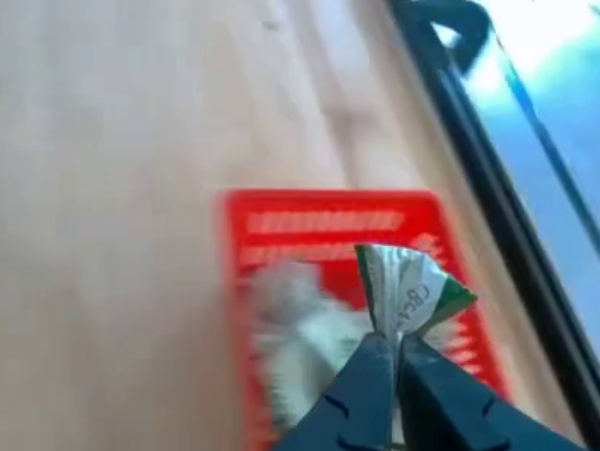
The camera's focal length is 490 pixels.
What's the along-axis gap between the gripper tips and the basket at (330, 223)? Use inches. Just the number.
5.6
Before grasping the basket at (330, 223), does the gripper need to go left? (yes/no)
Yes.
